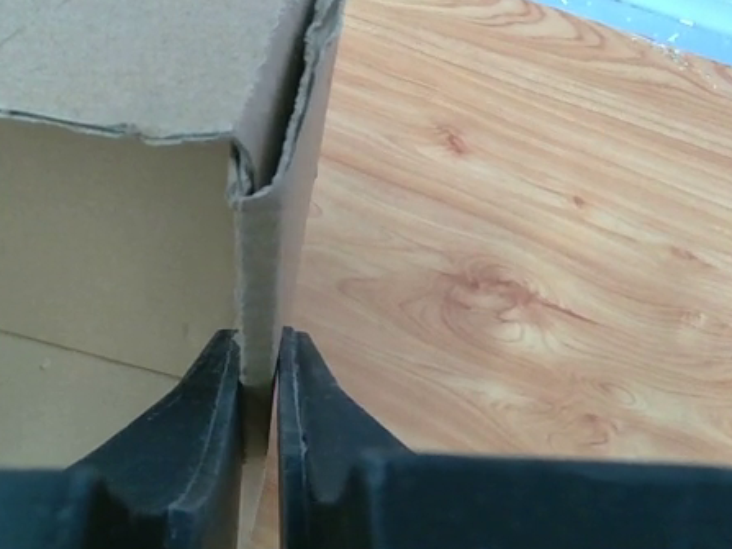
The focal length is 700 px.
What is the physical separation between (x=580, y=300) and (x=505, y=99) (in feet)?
0.313

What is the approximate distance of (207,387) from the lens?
107mm

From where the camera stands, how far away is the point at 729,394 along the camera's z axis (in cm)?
28.2

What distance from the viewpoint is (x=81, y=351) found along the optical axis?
0.246 m

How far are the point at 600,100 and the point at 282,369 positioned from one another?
0.254 m

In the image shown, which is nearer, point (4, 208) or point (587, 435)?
point (4, 208)

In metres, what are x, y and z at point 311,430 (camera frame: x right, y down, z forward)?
(-0.007, 0.020, 0.092)

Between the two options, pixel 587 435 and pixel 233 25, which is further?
pixel 587 435

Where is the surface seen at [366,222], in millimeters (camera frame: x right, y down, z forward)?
(-1, -21, 288)

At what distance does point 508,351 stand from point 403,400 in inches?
1.77

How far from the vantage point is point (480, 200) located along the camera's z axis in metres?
0.299

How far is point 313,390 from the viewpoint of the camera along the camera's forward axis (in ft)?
0.356

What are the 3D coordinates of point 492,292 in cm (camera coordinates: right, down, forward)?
(4.7, 0.7, 28.4)

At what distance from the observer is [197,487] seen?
0.246ft

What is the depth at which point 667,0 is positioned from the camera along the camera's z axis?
0.360 metres

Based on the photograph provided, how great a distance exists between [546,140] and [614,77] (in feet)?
0.159

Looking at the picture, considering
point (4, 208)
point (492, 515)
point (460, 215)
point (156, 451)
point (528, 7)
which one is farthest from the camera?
point (528, 7)

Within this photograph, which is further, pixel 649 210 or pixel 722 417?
pixel 649 210

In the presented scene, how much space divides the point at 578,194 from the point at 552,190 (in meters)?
0.011

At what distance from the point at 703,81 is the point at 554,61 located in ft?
0.216

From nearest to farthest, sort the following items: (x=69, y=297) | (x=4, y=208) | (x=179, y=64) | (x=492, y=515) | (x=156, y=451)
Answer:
1. (x=492, y=515)
2. (x=156, y=451)
3. (x=179, y=64)
4. (x=4, y=208)
5. (x=69, y=297)

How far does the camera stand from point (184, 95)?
0.100m

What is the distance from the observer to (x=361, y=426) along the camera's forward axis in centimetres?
9.4
